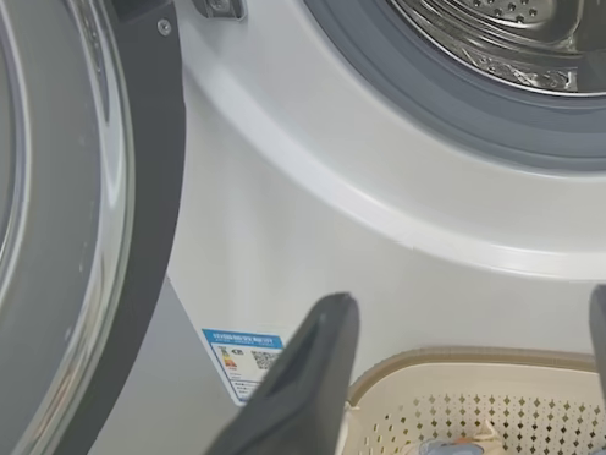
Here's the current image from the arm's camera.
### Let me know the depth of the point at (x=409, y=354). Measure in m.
Roughly 0.453m

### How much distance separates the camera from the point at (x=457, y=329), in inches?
Roughly 17.3in

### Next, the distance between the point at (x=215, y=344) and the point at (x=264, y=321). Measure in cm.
Roughly 6.3cm

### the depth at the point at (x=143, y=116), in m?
Roughly 0.298m

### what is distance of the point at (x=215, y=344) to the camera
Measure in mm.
Roughly 538mm

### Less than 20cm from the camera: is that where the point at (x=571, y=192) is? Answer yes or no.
No

